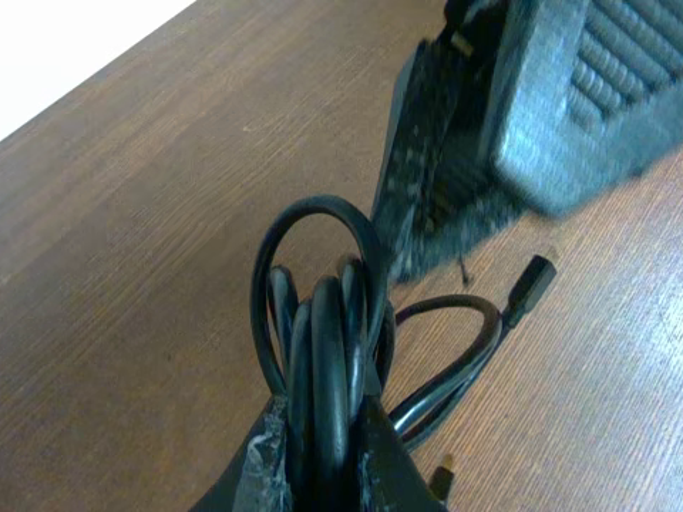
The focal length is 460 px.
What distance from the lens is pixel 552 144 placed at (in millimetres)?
68

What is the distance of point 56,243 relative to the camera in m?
0.376

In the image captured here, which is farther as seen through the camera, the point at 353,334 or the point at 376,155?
the point at 376,155

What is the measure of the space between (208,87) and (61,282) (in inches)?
9.19

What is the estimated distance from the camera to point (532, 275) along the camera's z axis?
33.7cm

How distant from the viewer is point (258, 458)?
67 millimetres

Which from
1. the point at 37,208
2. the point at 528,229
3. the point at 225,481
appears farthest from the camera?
the point at 37,208

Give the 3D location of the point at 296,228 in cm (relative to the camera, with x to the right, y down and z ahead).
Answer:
(-3.6, -2.2, 37.1)

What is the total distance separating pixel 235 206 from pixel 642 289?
1.032ft

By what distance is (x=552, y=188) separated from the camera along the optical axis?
0.068 metres

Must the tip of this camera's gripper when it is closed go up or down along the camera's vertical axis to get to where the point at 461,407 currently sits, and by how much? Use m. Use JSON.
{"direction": "down", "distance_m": 0.063}

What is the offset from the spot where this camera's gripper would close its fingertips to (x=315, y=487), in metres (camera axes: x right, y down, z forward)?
(-0.002, 0.004, -0.021)

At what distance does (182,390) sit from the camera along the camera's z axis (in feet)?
1.017

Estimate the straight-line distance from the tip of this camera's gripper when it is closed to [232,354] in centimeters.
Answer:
24.0

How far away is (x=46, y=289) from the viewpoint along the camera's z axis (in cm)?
35.6

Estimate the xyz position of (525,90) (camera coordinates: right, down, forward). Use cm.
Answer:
(2.7, -2.5, 6.9)

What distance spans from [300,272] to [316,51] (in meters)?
0.260

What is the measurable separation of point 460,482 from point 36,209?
0.398 meters

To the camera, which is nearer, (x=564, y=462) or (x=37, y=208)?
(x=564, y=462)

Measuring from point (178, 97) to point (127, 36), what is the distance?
0.111 metres

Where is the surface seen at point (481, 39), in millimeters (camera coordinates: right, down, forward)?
(42, -65, 137)

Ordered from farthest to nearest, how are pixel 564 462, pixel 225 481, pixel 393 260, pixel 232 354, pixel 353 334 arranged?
1. pixel 232 354
2. pixel 564 462
3. pixel 393 260
4. pixel 353 334
5. pixel 225 481

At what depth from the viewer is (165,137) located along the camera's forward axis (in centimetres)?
43.0

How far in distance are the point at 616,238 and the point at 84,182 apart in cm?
44.5

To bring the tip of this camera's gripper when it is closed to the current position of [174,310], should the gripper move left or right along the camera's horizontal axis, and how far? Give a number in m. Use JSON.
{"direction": "left", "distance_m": 0.122}

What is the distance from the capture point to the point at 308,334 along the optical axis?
3.46 inches

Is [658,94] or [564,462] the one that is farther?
[564,462]
